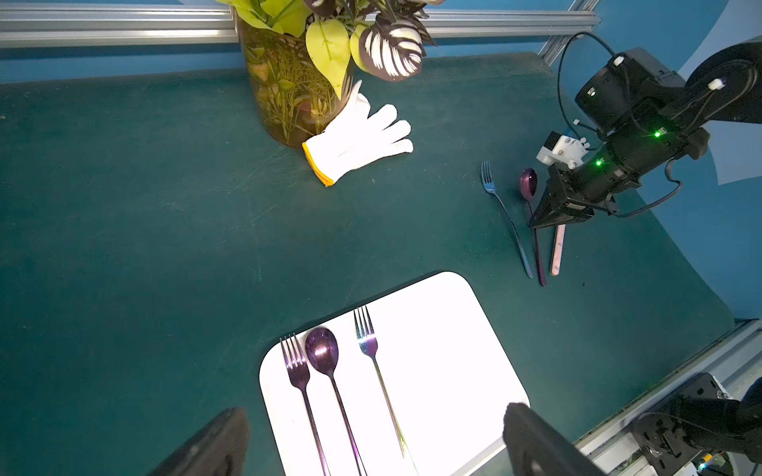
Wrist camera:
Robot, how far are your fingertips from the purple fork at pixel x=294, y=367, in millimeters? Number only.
252
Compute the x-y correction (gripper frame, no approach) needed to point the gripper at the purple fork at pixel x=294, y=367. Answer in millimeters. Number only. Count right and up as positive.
-96, -165
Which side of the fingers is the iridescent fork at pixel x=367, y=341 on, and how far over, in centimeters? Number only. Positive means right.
-1.1
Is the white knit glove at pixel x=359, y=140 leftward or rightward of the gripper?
left
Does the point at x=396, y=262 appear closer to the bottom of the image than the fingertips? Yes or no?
No
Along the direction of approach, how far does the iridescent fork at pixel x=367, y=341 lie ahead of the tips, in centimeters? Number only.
19.8
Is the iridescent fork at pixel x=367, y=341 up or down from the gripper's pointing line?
down
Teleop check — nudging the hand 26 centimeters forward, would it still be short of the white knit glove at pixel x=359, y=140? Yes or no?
Yes
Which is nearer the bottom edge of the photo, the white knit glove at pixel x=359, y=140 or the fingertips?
The fingertips
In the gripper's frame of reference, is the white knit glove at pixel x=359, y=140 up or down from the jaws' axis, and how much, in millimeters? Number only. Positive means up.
49
